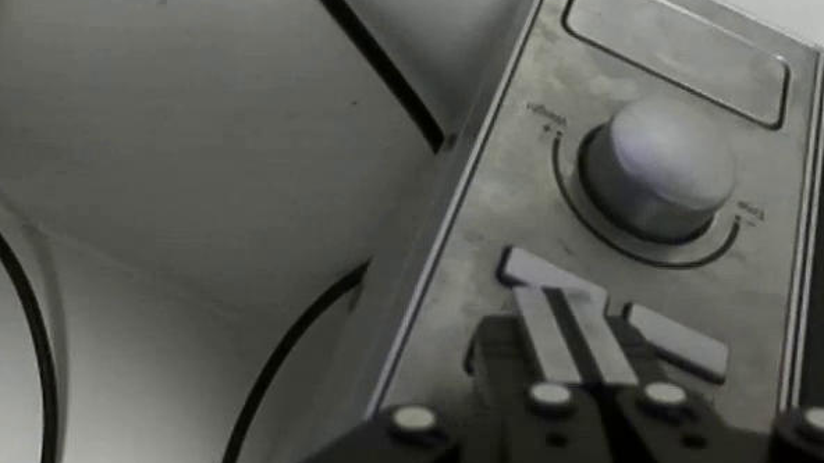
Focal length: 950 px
I'm wondering whether the round knob at column 660, row 170 is less wide than 0.07 m. Write 1 for yes and 0 for no.
1
Give the depth of the round knob at column 660, row 170 relative to the camera. I need it in m.
0.202 m
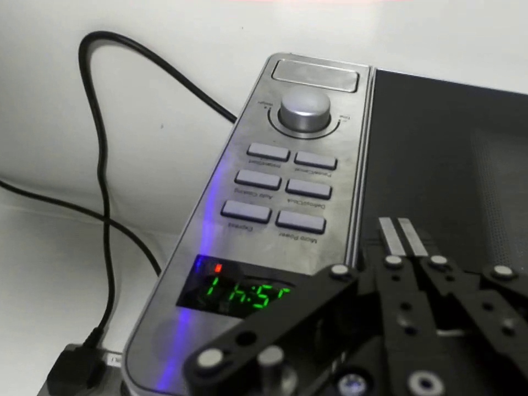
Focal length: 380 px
Give the depth of the rectangular button at column 292, row 220 relative to the camera. I need it in m.
0.182 m
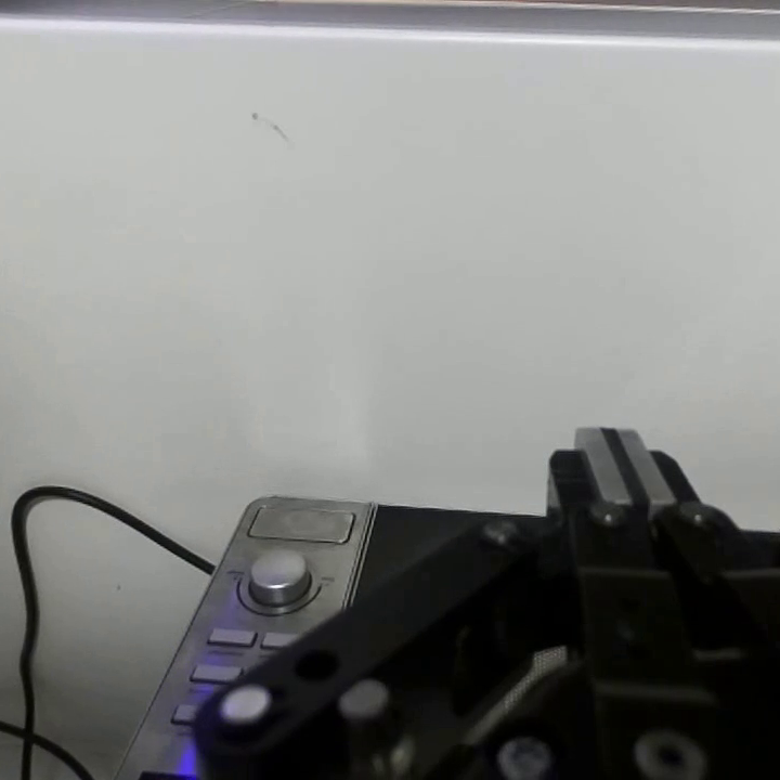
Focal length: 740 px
Give the depth of the round knob at column 278, row 586 relative to the camera. I need it in m.
0.389 m
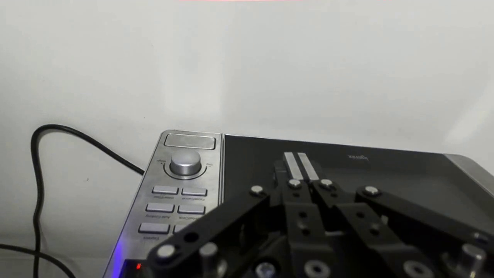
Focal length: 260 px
Give the depth of the round knob at column 186, row 157 relative to the camera. I need it in m.
0.277 m
